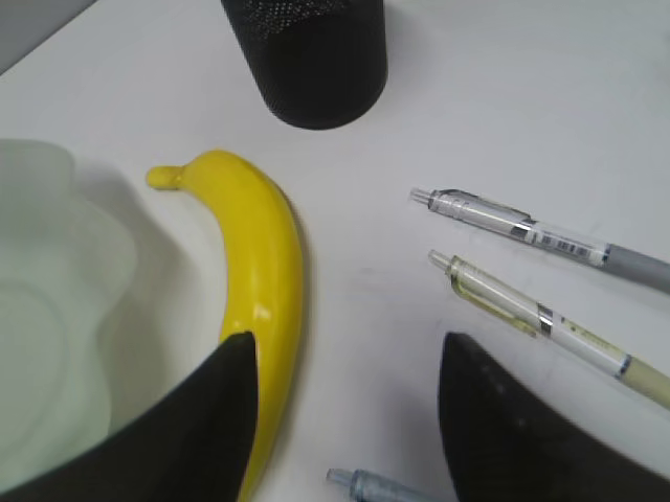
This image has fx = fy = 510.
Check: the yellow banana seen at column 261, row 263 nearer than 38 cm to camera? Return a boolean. True
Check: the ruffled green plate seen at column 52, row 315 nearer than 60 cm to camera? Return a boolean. True
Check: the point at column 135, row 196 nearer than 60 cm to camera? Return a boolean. True
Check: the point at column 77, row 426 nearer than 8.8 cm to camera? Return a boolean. False
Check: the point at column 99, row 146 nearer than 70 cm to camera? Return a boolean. True
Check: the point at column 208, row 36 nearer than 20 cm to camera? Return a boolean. False
